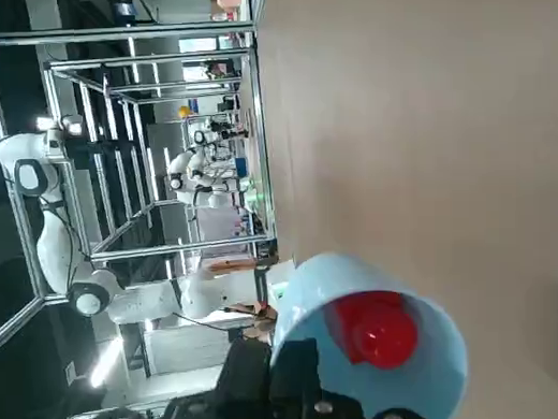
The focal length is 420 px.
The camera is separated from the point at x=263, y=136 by 236.9 centimetres.
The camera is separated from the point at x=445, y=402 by 15.0 centimetres.
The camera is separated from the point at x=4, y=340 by 167.8 centimetres.
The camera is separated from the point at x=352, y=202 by 65.8 centimetres.
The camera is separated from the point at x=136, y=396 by 580.0 centimetres.
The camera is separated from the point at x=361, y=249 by 63.8 centimetres.
